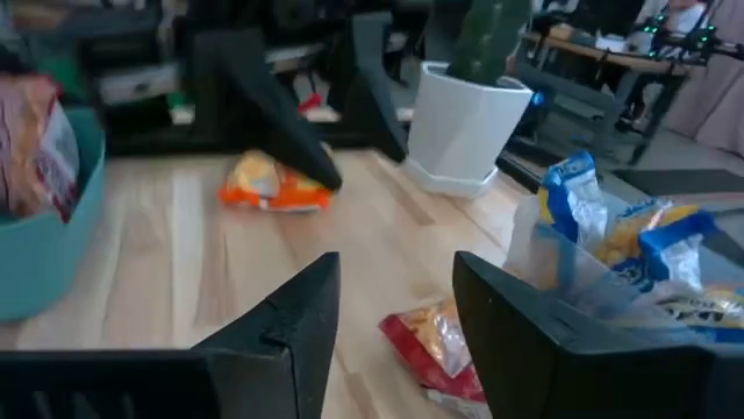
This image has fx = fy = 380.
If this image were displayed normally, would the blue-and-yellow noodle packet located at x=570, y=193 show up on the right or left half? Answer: right
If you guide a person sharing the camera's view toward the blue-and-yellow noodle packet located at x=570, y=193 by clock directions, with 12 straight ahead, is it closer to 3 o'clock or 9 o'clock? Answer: 3 o'clock
